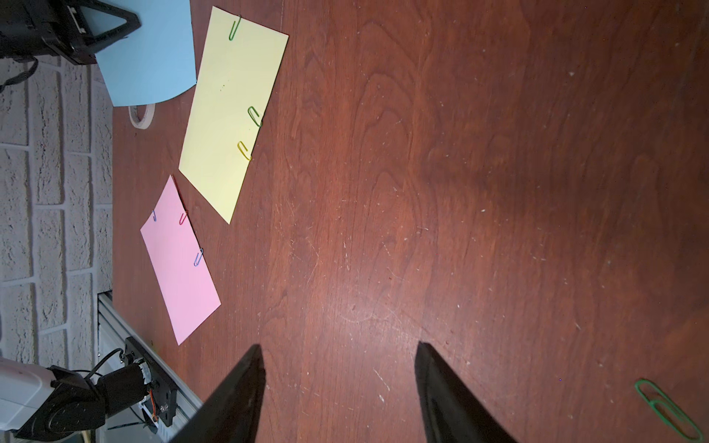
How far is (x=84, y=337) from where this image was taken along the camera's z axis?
61.3 centimetres

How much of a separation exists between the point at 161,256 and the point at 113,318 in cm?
29.5

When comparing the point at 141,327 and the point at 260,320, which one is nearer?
the point at 260,320

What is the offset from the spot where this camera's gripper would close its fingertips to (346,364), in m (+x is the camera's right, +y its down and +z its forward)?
(0.004, 0.072, 0.128)

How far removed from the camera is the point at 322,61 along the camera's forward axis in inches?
8.79

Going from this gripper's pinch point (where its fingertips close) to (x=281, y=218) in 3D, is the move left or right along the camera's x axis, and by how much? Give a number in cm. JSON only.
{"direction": "left", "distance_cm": 6.4}

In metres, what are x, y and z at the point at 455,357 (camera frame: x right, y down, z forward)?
(0.079, 0.091, 0.173)

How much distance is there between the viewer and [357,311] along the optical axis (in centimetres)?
21.4

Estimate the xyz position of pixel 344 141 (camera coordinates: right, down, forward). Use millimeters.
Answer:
(2, -61, 215)

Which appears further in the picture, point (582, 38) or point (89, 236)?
point (89, 236)

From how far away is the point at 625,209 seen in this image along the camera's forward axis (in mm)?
126

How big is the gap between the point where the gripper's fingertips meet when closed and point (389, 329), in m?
0.12

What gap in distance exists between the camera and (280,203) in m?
0.26

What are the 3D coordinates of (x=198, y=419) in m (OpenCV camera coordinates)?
(-0.036, 0.048, 0.063)

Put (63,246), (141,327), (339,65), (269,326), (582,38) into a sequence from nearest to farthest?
(582,38), (339,65), (269,326), (141,327), (63,246)

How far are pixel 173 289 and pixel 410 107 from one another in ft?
1.39

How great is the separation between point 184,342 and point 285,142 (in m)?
0.34

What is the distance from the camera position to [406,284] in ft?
0.62

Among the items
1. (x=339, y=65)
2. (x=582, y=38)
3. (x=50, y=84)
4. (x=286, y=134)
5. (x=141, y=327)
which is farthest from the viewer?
(x=50, y=84)

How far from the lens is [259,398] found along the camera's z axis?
0.09 m

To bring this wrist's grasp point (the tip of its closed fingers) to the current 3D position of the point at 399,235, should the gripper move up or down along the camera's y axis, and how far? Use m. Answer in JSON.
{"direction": "up", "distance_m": 0.038}

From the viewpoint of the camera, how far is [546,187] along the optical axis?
0.14m

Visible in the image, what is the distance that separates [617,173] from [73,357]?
0.98 metres

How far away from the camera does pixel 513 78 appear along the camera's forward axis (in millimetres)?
148

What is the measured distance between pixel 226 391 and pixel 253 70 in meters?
0.29

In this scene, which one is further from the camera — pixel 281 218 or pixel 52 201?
pixel 52 201

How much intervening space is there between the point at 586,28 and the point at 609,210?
90 millimetres
